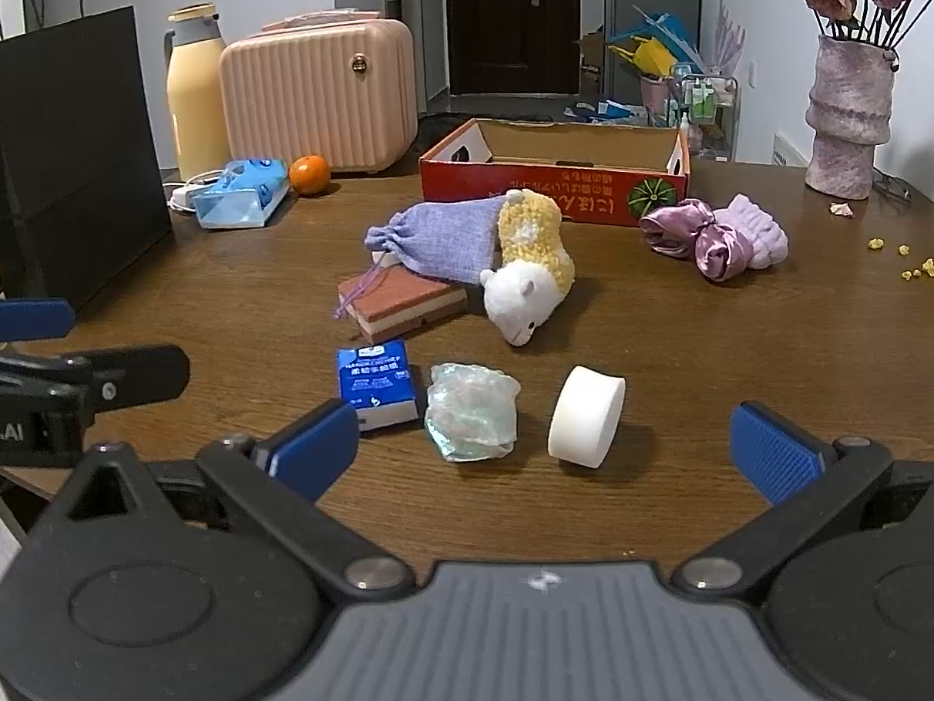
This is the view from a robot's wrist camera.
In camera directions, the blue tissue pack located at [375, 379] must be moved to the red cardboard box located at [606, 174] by 193 mm to the right, 189 mm up and 264 mm forward.
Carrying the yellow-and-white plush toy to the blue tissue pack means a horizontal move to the left in the frame.
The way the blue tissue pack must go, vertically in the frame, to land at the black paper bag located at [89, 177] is up.
